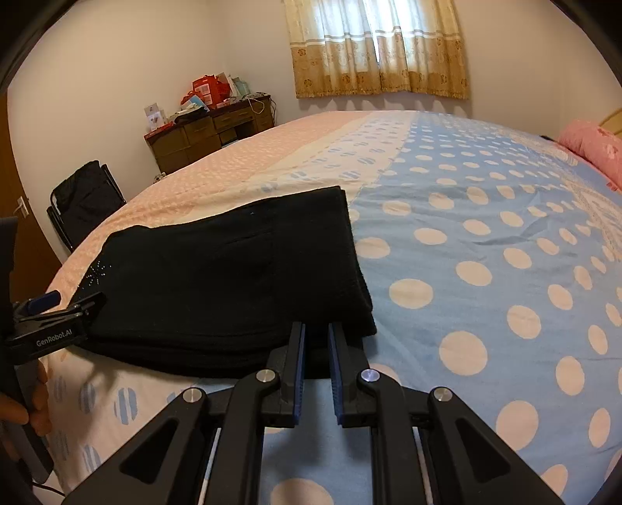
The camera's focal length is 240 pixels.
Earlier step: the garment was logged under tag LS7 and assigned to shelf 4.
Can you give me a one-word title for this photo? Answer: Bedroom
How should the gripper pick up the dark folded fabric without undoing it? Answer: Grip all layers and lift slowly
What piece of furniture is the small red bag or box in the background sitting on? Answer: A wooden desk
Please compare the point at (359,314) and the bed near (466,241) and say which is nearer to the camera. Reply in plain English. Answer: The point at (359,314) is the nearer one.
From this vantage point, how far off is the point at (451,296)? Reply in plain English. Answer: Roughly 142 millimetres from the viewpoint.
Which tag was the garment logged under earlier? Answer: Tag LS7
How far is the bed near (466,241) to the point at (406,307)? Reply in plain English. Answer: My estimate is 97 millimetres.
